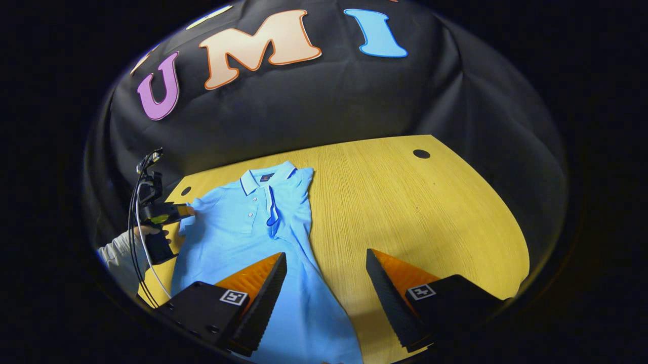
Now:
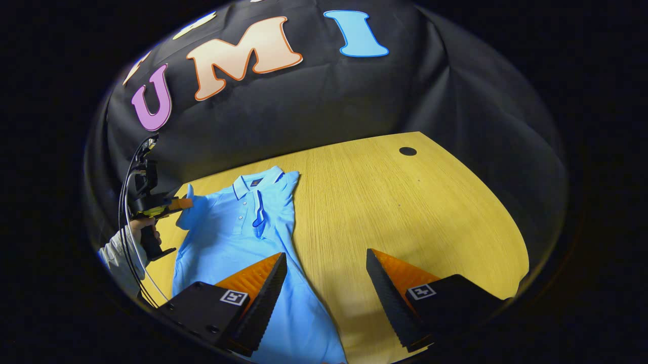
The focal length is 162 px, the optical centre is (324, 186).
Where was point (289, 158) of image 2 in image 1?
[300, 154]
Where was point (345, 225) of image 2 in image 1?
[364, 226]
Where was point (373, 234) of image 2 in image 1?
[393, 236]
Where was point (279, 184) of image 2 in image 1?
[292, 181]
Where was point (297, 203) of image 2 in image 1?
[313, 202]
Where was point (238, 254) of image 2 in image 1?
[248, 254]
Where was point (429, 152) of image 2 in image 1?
[441, 156]
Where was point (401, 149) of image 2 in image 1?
[414, 152]
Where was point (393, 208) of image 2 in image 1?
[410, 210]
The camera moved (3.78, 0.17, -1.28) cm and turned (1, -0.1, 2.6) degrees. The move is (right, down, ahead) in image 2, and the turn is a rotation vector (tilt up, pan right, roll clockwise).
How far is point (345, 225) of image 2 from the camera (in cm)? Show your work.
Match in image 1: (364, 226)
Lens distortion: too large to triangulate
Estimated depth ≈ 29.3 cm
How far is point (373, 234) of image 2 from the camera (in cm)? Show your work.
Match in image 1: (393, 236)
Lens distortion: too large to triangulate
Estimated depth ≈ 26.4 cm
